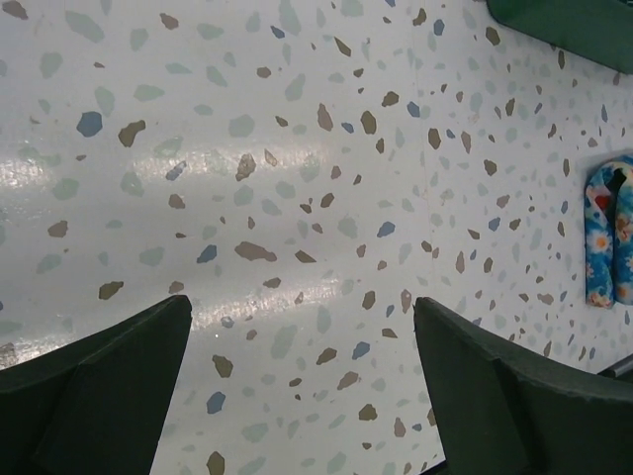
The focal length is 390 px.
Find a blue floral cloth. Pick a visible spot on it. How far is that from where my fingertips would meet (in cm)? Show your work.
Where the fingertips would meet: at (301, 304), depth ≈ 14.8 cm
Blue floral cloth: at (609, 187), depth ≈ 44.6 cm
Ahead = object depth - fingertip depth = 44.6 - 14.8 = 29.8 cm
Right of the fingertips ≈ 34.4 cm
Down from the fingertips ≈ -8.7 cm
Distance = √(ahead² + right² + down²) = √(29.8² + 34.4² + (-8.7)²) = 46.3 cm
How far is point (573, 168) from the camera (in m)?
0.446
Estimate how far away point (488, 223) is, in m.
0.384
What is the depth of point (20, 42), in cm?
20.8
